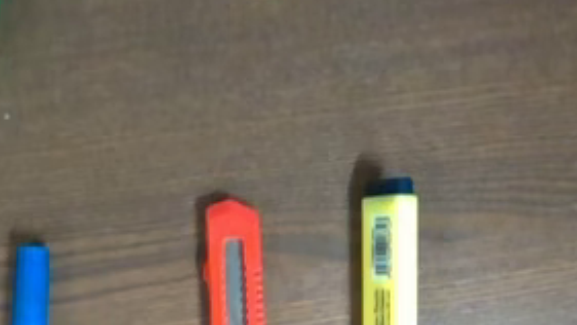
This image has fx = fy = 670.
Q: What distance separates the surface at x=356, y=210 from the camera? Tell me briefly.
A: Roughly 316 millimetres from the viewpoint.
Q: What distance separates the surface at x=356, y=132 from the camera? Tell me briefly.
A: Roughly 323 millimetres from the viewpoint.
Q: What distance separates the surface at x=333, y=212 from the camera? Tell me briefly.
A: Roughly 314 millimetres from the viewpoint.
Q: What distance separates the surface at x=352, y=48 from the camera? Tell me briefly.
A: Roughly 330 millimetres from the viewpoint.
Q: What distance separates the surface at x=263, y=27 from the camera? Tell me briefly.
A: Roughly 325 millimetres from the viewpoint.
